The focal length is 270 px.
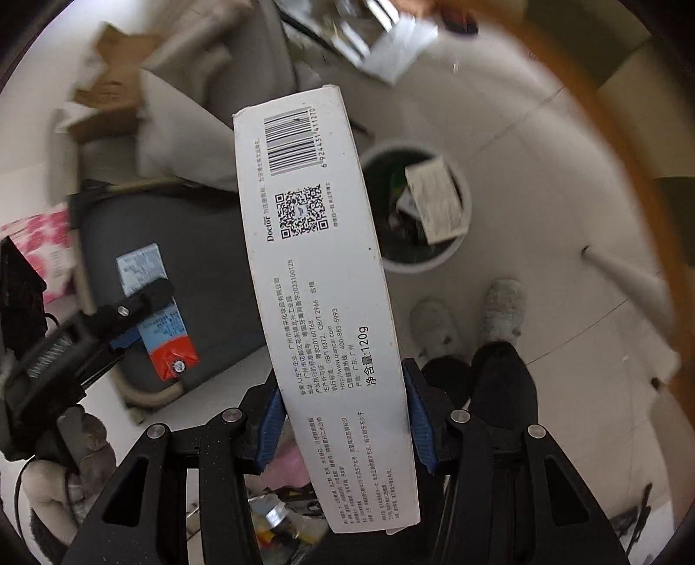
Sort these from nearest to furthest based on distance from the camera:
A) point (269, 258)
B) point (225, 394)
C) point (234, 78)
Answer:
point (269, 258) < point (234, 78) < point (225, 394)

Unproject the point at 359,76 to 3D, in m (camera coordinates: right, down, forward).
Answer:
(0.049, -0.644, 0.606)

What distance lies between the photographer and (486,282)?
650 mm

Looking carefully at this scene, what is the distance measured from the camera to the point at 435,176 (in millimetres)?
383

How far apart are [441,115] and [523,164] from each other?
245 mm

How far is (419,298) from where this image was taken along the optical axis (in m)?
0.75

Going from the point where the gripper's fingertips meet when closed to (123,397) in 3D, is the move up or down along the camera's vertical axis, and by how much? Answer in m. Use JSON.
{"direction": "down", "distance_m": 0.122}

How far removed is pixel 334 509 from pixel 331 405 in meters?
0.06

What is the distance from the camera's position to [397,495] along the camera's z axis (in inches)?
3.75

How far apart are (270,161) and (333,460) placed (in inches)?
4.77

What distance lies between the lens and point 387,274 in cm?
77.4

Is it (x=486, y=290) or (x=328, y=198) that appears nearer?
(x=328, y=198)

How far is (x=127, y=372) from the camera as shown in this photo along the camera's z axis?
30.4 cm

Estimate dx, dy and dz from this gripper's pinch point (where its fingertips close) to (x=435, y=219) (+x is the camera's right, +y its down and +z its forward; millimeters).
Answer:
(148, -155, 277)

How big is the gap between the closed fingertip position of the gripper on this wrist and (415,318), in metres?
0.67

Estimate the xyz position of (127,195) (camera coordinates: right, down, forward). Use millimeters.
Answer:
(-395, -178, 347)

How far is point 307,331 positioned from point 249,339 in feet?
1.51

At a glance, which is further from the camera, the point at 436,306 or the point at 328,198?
the point at 436,306

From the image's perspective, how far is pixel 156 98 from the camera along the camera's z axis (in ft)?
0.82

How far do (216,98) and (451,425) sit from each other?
22.05 inches

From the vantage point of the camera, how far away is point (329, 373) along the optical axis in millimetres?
93

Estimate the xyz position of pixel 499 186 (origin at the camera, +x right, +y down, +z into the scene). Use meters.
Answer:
(0.392, -0.269, 0.556)

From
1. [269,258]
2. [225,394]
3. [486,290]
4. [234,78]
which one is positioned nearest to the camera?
[269,258]

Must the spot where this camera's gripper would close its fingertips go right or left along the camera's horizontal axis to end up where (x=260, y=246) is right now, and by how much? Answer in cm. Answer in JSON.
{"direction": "left", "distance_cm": 3.0}

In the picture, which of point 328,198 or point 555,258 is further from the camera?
point 555,258

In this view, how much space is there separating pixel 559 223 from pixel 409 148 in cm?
44.5

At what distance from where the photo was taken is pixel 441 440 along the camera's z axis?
0.225 feet
